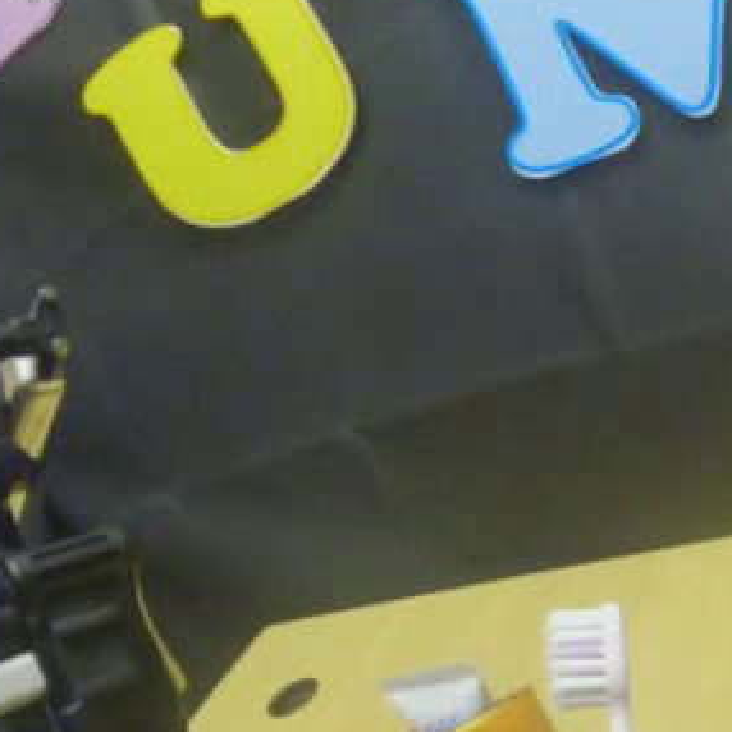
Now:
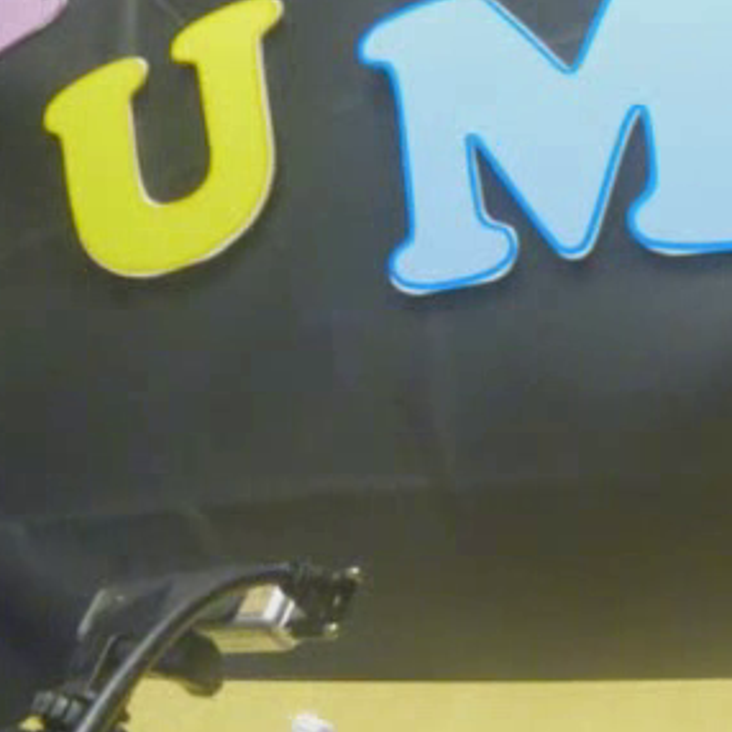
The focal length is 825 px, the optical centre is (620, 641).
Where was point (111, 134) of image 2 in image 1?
[163, 99]
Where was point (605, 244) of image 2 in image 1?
[729, 97]
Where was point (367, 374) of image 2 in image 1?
[507, 263]
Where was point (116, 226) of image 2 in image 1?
[198, 182]
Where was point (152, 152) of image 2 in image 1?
[214, 105]
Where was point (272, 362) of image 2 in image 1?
[405, 272]
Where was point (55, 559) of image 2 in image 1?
[216, 518]
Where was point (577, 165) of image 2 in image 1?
[679, 29]
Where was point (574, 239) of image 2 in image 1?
[696, 97]
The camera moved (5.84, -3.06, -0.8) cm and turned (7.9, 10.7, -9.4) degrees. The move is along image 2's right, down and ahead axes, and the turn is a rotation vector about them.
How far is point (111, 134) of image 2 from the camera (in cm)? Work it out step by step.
Match in image 1: (163, 99)
Lens distortion: too large to triangulate
Estimated depth ≈ 56.8 cm
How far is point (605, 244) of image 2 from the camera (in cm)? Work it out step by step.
Match in image 1: (729, 97)
Lens distortion: too large to triangulate
Estimated depth ≈ 52.7 cm
